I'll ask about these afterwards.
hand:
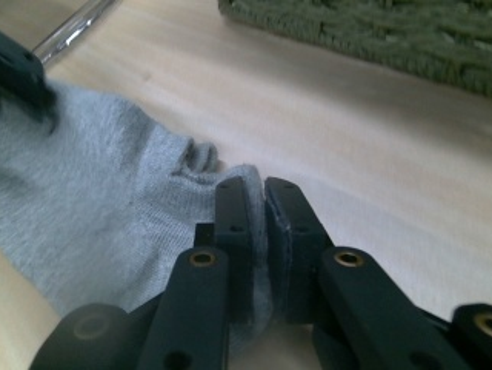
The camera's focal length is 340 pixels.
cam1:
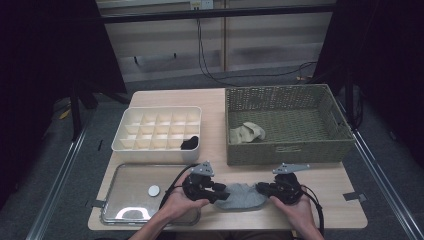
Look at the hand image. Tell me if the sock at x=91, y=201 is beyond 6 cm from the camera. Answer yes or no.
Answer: yes
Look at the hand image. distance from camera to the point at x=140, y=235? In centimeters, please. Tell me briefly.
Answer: 10.8 cm from the camera.
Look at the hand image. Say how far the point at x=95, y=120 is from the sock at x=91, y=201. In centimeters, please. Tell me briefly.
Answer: Around 3.9 cm.
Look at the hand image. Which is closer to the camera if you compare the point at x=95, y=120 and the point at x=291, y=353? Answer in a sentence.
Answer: The point at x=291, y=353 is closest.
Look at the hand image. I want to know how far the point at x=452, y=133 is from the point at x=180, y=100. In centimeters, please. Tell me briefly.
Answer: Roughly 11.2 cm in a straight line.
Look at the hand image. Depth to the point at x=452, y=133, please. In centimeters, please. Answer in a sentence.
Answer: The camera is 11.9 cm from the point at x=452, y=133.
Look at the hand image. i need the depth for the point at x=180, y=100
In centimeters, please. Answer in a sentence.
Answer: That's 15.9 cm.
